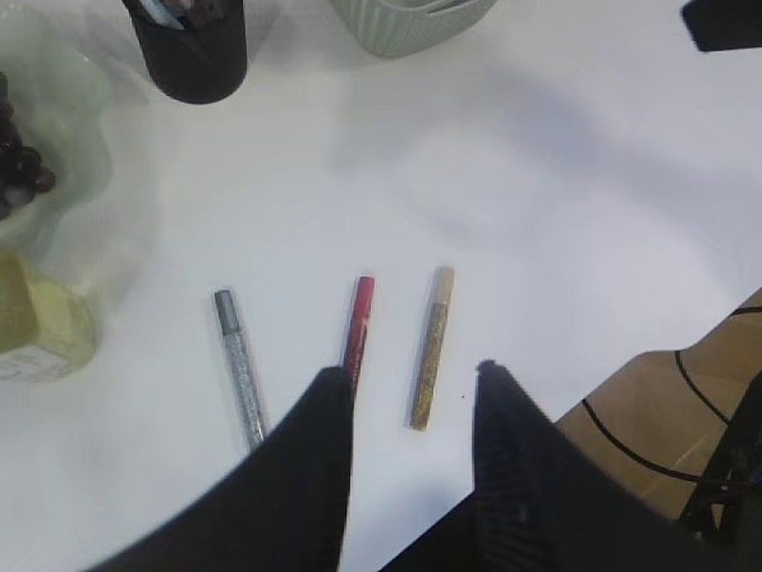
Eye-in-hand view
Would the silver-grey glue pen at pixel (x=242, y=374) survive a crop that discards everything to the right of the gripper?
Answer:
yes
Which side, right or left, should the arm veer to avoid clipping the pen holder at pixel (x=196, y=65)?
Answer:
right
